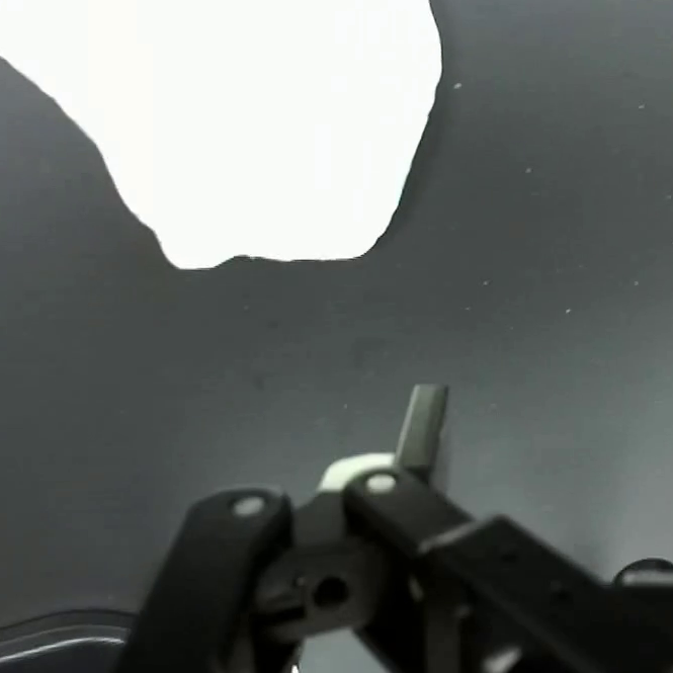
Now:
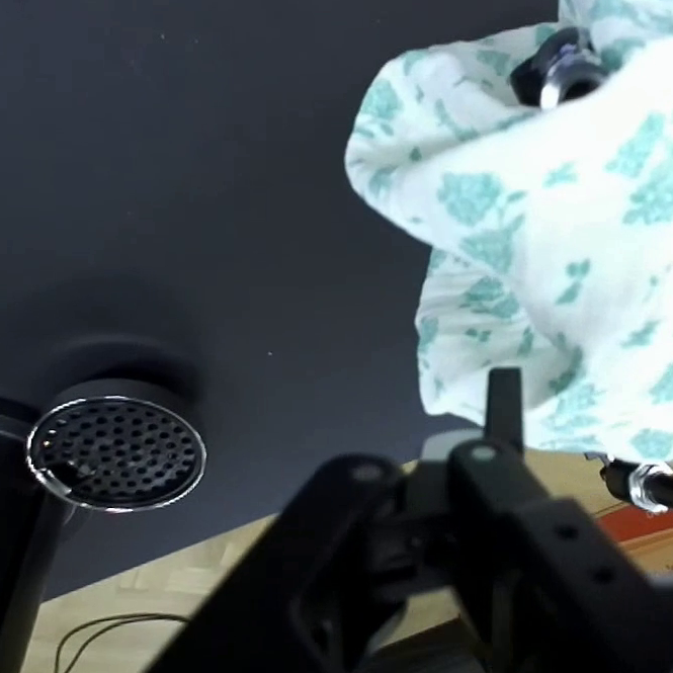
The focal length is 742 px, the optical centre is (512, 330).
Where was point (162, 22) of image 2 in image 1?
[348, 398]
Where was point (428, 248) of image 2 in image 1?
hidden
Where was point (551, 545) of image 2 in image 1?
on the gripper
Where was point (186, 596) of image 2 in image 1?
out of view
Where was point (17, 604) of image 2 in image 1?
out of view
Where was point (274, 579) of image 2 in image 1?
on the gripper
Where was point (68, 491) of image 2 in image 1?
out of view
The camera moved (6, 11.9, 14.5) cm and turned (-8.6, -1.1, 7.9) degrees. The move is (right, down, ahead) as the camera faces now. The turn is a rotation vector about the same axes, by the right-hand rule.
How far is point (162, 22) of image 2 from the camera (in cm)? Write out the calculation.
Match in image 1: (348, 398)
Lens distortion: small
Corrected for the turn = (348, 398) rotated by (8.6, 1.1, -7.9) degrees = (367, 307)
Disparity in y = 307 - 22 = 285 px
Pixels from centre = 307 - 330 = -23 px
Depth = (focal length * move down - pixels from centre * move ahead) / disparity = (742 * 11.9 - (-23) * 14.5) / 285 = (8829.8 - (-333.5)) / 285 = 9163.3 / 285 = 32.2 cm
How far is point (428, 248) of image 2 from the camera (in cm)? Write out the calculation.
Match in image 1: hidden, so can't triangulate
Depth by eye ≈ 42.2 cm
